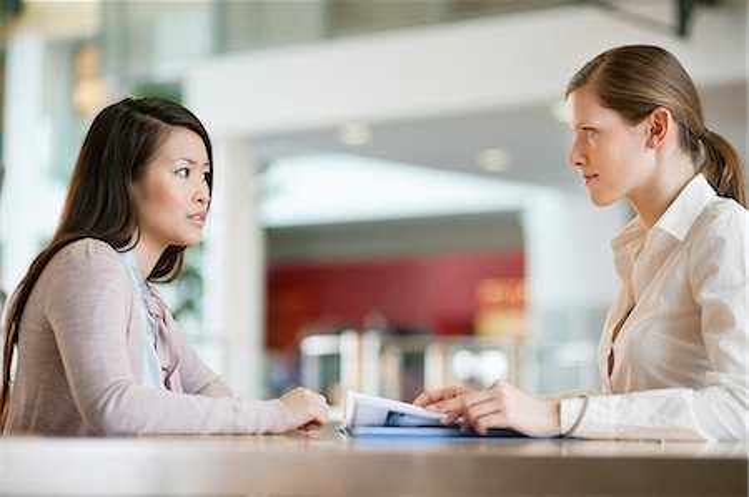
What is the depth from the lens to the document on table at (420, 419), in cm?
280.7
